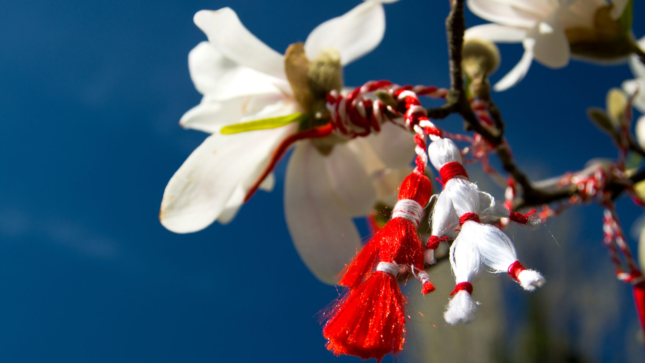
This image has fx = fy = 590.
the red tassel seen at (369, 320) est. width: 22 mm
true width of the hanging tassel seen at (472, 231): 29 mm
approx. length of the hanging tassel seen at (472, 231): 51 mm
